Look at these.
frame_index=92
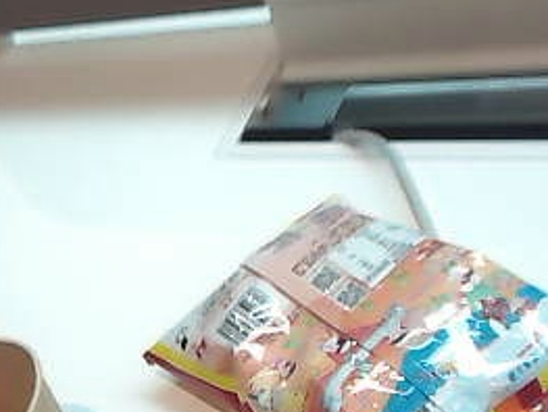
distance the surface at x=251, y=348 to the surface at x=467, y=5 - 12 inches
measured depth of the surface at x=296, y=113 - 26 inches
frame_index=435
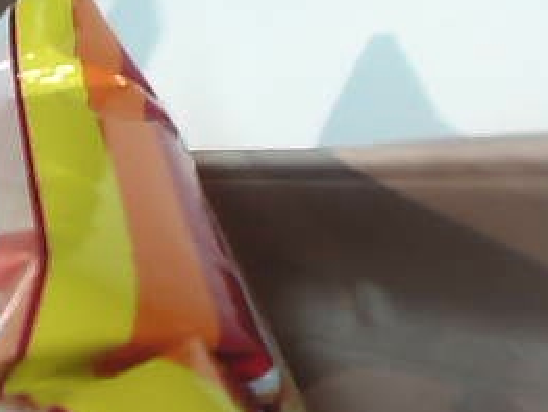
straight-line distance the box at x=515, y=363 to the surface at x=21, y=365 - 5 inches
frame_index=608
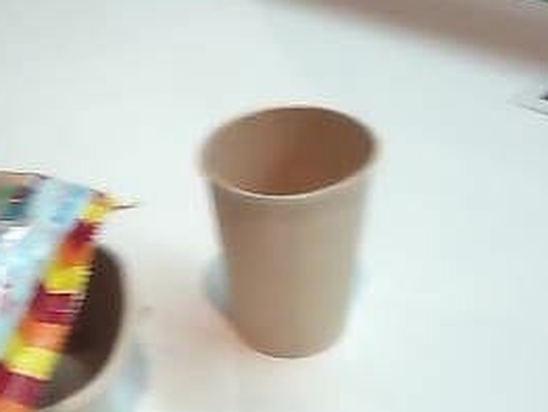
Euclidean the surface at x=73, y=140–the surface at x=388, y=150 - 8 inches
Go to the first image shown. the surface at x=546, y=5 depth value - 23 inches
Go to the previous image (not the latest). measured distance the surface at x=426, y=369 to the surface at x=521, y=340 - 1 inch
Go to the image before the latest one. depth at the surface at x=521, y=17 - 10 inches
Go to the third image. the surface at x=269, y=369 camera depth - 17 inches
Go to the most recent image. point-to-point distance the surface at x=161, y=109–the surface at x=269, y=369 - 10 inches
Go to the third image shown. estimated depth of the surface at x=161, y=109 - 25 inches
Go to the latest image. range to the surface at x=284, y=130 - 17 inches
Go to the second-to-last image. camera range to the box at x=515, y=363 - 8 inches
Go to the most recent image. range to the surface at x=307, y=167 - 17 inches
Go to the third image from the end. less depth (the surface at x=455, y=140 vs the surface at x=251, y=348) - The surface at x=251, y=348
